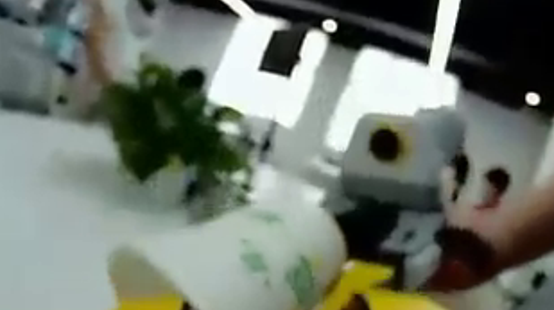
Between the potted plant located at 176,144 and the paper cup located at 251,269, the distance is 69.8 centimeters.
